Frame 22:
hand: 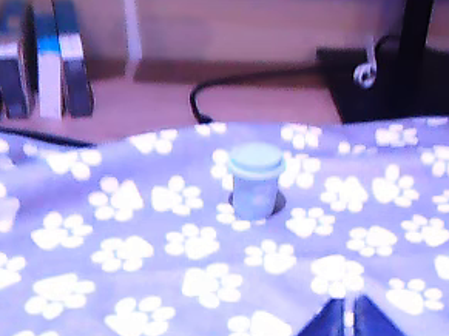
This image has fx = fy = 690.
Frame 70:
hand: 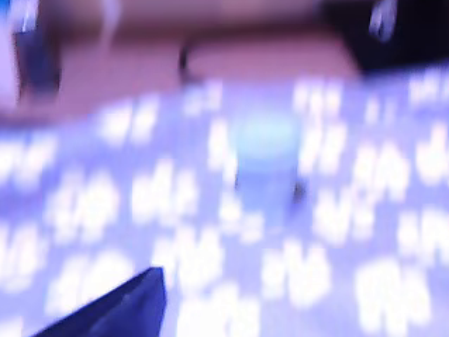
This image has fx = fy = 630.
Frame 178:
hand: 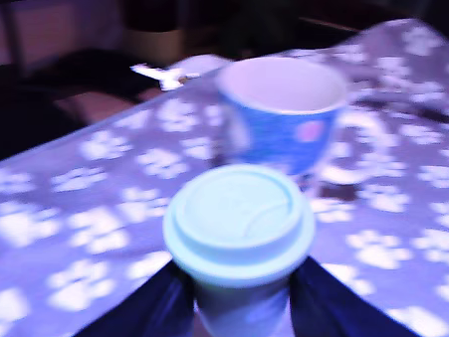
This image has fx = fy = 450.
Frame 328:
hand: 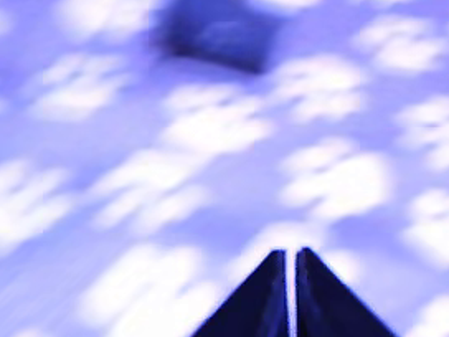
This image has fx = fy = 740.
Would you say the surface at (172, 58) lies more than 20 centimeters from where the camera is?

Yes.

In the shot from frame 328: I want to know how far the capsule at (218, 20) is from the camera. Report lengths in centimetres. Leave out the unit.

25.5

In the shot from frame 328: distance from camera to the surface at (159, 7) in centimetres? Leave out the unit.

28.8

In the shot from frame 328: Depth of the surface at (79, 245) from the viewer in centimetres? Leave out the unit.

22.4

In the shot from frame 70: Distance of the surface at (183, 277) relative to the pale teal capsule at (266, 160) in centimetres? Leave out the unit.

6.0

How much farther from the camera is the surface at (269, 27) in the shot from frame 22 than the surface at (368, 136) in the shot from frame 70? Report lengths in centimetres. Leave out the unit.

34.0

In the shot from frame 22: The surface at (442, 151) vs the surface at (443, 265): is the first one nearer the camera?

No.

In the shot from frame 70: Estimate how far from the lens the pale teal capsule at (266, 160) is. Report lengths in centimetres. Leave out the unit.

27.6

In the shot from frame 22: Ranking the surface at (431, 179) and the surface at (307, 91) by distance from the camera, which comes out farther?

surface at (307, 91)

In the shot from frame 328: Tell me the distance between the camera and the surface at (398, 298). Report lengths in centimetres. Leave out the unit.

22.3

